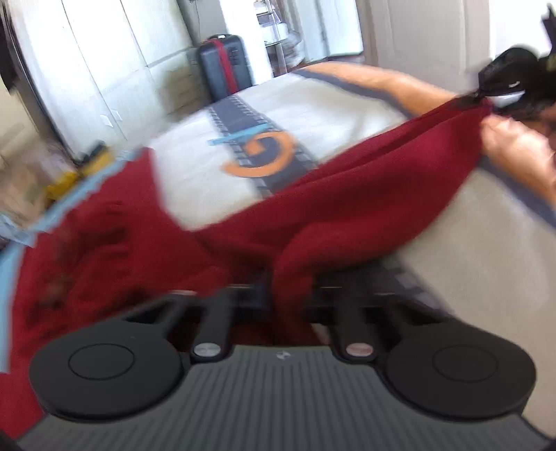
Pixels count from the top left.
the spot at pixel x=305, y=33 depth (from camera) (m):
2.01
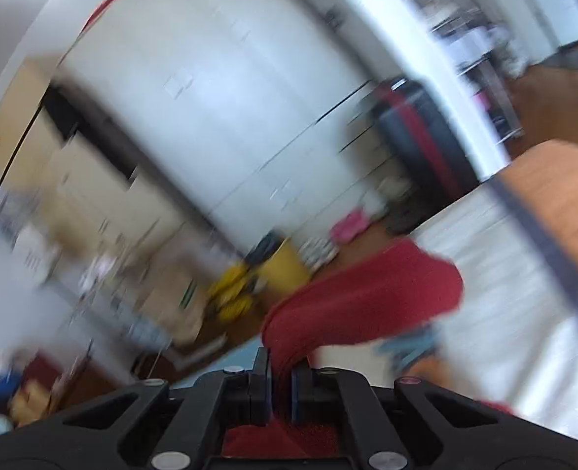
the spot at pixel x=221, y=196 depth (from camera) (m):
1.87
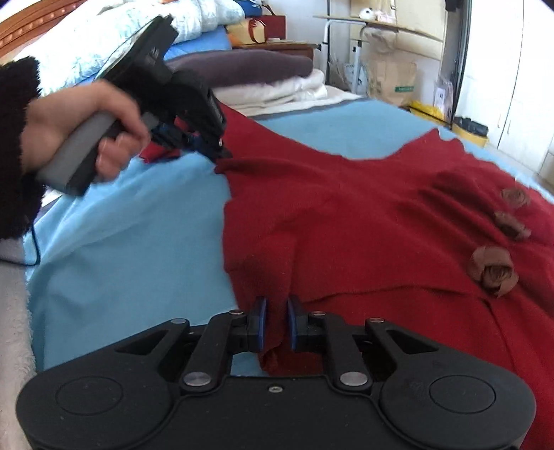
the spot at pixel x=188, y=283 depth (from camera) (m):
0.19
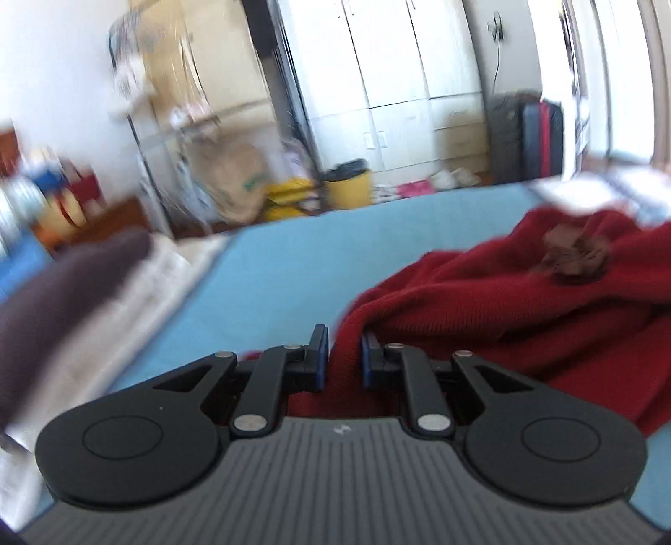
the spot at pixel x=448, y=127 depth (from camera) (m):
1.62
